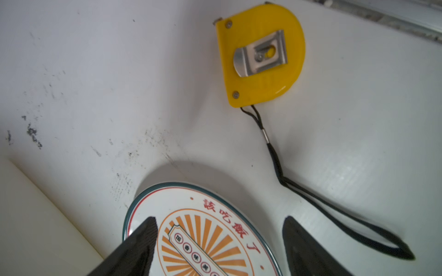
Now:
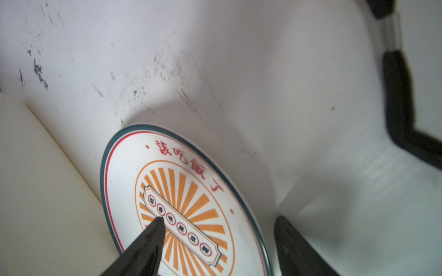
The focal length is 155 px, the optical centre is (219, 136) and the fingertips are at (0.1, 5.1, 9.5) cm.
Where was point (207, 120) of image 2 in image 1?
[184, 173]
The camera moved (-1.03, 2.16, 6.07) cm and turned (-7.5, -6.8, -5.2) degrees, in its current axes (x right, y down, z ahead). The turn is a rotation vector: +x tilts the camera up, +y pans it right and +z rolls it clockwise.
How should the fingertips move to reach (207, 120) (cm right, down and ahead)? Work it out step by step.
In image 1: (184, 173)
Lens distortion: small, but non-square pixels can throw off triangulation
Depth by eye ≈ 10.7 cm
Right of the camera = (x - centre x) * depth / focal length = (207 - 219) * 10.7 / 155 = -0.8 cm
Down from the camera = (y - centre y) * depth / focal length = (120 - 136) * 10.7 / 155 = -1.1 cm
From the fingertips = (right, down, depth) - fingertips = (-0.8, -1.1, 10.7) - (0.1, 5.1, 9.5) = (-0.9, -6.2, 1.2) cm
Would the fingertips close on that exact spot? no
